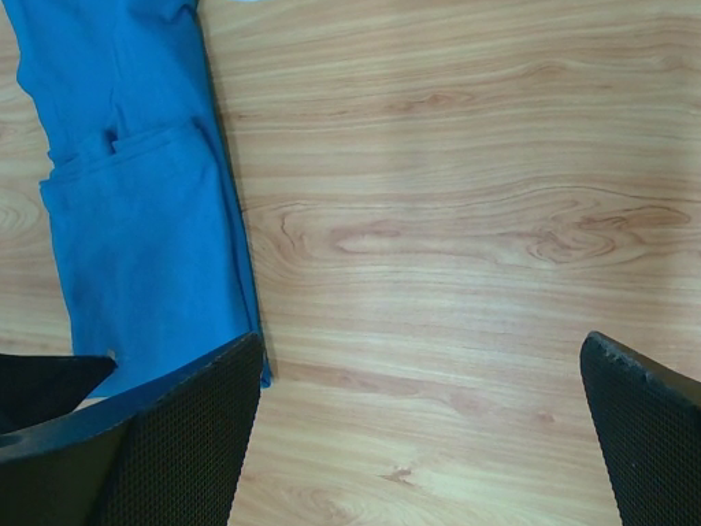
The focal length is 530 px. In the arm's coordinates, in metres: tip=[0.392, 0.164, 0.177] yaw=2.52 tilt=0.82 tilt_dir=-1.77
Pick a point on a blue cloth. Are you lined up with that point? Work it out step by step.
Blue cloth: pixel (138, 195)
Where the gripper would land if it went straight down: (542, 277)
Offset right in the picture ≈ -0.287 m
Offset up in the picture ≈ 0.048 m
Picture right, in the arm's axes = (cos(yaw), sin(yaw)) = (cos(2.52), sin(2.52)) = (-0.813, 0.582)
Picture up, in the arm's axes = (-sin(yaw), cos(yaw)) = (-0.582, -0.813)
Move = offset right × picture right + offset up × picture up = -0.287 × (-0.813, 0.582) + 0.048 × (-0.582, -0.813) = (0.205, -0.206) m
Target = tip + move = (0.392, 0.164) + (0.205, -0.206) = (0.597, -0.042) m
Length of the move = √(0.205² + (-0.206)²) = 0.291 m
Lined up (within 0.02 m)? 0.291 ≥ 0.02, so no
